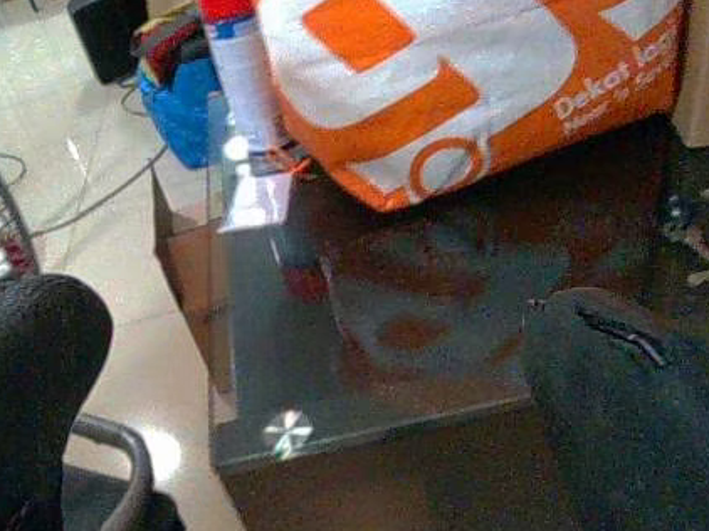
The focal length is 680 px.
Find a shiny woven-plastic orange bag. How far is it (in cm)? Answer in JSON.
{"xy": [467, 17], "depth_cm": 44.2}
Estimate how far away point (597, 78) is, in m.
0.47
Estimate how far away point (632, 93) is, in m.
0.49
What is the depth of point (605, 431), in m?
0.08
